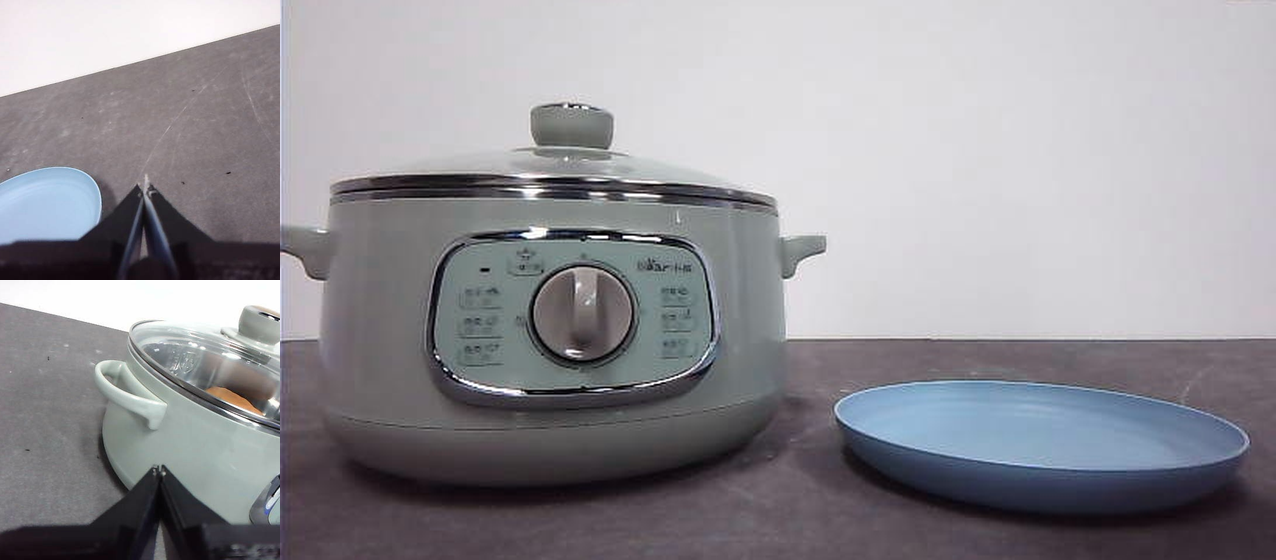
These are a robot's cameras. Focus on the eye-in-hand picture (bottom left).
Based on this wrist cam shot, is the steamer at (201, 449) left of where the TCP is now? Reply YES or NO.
NO

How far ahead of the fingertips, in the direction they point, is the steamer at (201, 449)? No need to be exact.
Approx. 7 cm

